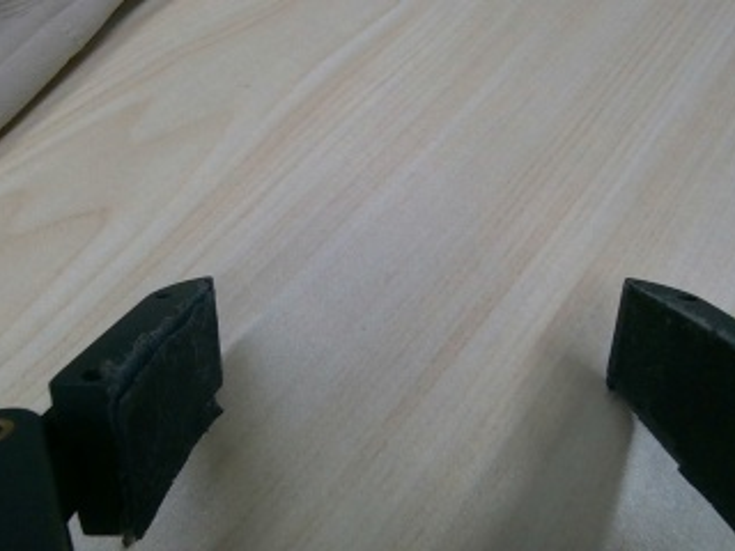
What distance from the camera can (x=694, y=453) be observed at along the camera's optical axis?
0.244 ft

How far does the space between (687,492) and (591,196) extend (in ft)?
0.233

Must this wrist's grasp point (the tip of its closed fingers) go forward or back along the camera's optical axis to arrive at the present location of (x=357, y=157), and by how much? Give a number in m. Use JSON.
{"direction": "forward", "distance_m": 0.021}

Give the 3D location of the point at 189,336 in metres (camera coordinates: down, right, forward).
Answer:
(0.010, -0.028, 0.078)

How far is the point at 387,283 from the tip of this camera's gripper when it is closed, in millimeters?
9

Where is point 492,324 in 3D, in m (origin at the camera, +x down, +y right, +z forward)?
(0.011, 0.028, 0.112)

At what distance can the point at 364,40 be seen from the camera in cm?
15.6

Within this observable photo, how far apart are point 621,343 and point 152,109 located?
0.436 feet

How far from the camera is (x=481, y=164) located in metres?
0.133

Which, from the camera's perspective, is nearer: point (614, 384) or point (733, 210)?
point (614, 384)

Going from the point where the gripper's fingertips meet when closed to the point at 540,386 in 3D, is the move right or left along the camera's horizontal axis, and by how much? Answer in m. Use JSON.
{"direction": "right", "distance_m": 0.026}

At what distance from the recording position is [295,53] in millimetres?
152

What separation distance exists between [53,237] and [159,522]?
0.073 metres

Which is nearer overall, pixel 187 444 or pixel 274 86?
pixel 187 444

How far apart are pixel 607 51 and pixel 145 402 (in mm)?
163

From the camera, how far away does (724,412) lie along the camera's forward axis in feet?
0.225

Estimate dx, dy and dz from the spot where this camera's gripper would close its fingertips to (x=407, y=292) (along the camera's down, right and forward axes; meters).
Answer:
(-0.002, -0.002, 0.003)

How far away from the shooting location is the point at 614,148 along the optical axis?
136 millimetres

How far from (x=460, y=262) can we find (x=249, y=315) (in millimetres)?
51

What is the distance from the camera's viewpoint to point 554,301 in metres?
0.115

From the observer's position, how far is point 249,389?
0.105m

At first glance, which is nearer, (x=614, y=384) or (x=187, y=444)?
(x=187, y=444)

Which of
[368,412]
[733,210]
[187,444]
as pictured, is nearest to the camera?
[187,444]

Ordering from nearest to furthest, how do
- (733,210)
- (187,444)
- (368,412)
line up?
(187,444)
(368,412)
(733,210)

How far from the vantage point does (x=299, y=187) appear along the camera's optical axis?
0.423 feet

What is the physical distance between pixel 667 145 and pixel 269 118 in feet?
0.364

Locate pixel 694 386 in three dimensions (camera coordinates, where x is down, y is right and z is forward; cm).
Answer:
(1.7, 4.9, 7.3)
